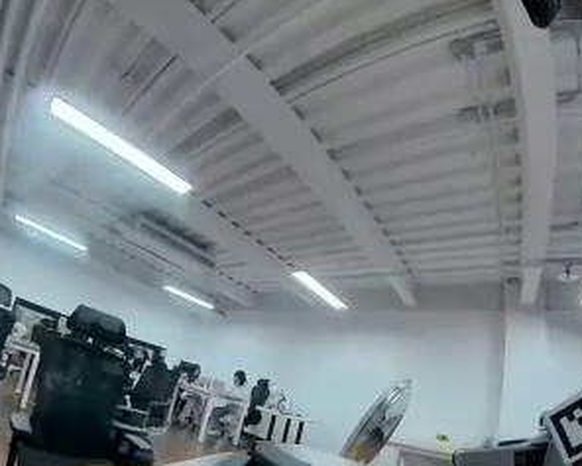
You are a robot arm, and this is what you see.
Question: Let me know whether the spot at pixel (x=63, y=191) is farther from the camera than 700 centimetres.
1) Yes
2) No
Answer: 2

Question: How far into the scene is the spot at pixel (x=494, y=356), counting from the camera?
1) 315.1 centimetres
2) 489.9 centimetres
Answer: 1

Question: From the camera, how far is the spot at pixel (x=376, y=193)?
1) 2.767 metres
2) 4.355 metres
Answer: 1

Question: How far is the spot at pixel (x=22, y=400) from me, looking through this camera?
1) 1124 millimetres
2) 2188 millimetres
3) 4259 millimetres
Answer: 2

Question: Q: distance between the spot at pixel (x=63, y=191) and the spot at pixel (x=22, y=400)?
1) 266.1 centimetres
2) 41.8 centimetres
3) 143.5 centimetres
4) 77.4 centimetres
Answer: 1

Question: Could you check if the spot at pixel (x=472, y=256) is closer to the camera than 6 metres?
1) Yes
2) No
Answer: 1

